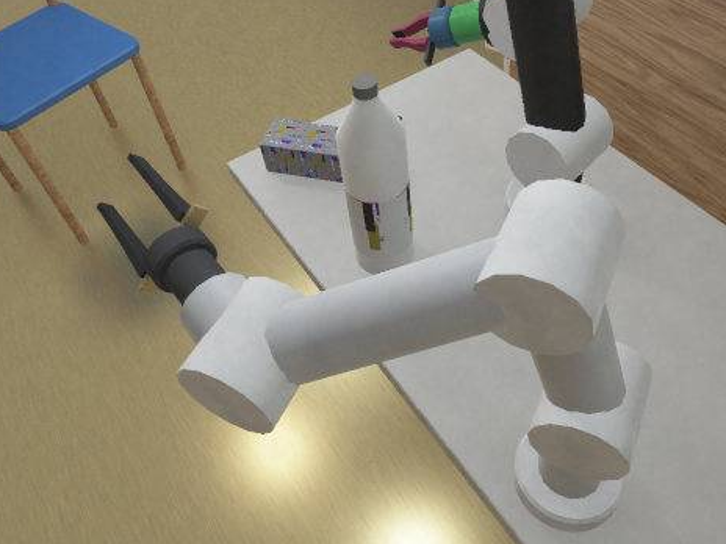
> what is distance of the bottle at (376, 178) to the camera
(A) 0.82 metres
(B) 0.39 metres
A
> Distance of the surface at (266, 143) from camera < 0.6 metres?
(A) No
(B) Yes
A
> What is the distance between the surface at (74, 299) and the bottle at (376, 178), measured point to point?
(A) 1.88 metres
(B) 1.33 metres
B
> Depth check: which is nearer the camera, the surface at (180, 371) or the surface at (143, 402)?
(A) the surface at (143, 402)
(B) the surface at (180, 371)
B
> Estimate, in the real 3D scene, the distance from the surface at (238, 132) to the surface at (180, 371).
(A) 8.10 metres
(B) 3.82 metres
(C) 1.81 metres
(D) 0.85 metres
C
> depth of the surface at (396, 418)
(A) 0.20 metres
(B) 0.77 metres
(C) 0.39 metres
(D) 1.53 metres
D
